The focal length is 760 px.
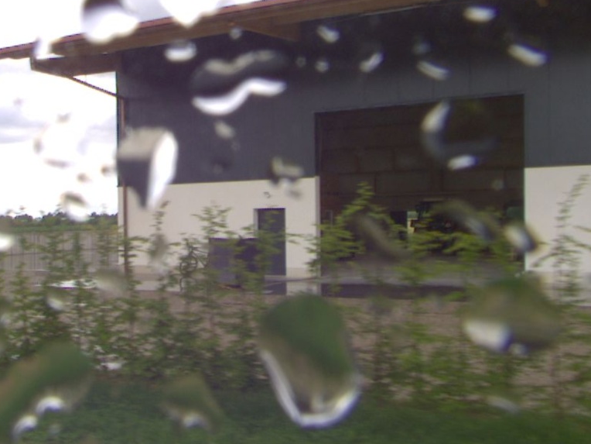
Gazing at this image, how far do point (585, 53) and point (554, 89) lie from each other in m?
1.11

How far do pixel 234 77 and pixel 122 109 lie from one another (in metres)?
4.49

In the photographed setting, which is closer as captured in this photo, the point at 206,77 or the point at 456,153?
the point at 206,77

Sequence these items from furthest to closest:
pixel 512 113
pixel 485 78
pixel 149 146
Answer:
pixel 512 113, pixel 149 146, pixel 485 78

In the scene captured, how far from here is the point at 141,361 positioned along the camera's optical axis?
796 centimetres

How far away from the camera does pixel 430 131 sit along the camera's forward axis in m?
45.1

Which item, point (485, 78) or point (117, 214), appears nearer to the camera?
point (485, 78)

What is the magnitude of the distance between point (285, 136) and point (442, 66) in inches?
199

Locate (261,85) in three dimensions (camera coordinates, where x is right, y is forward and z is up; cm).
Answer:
(-116, 2509, 428)

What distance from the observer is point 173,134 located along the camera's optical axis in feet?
86.2

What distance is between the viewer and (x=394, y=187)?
46.1 meters

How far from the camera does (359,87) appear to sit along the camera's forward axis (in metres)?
24.0

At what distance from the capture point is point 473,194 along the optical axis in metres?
44.2

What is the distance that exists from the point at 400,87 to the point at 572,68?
4495mm

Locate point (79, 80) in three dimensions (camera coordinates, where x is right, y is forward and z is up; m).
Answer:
(-7.11, 24.30, 4.52)

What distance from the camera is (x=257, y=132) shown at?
25179 millimetres

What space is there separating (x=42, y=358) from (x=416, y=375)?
4359mm

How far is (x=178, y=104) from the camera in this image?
26.2 meters

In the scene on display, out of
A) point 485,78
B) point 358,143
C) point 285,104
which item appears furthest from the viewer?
point 358,143

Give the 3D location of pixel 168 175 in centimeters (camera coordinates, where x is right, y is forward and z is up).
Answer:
(-447, 2638, 159)

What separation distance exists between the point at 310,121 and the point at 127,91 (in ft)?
23.3

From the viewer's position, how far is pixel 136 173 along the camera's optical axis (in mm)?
26875

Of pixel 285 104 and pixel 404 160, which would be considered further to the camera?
pixel 404 160
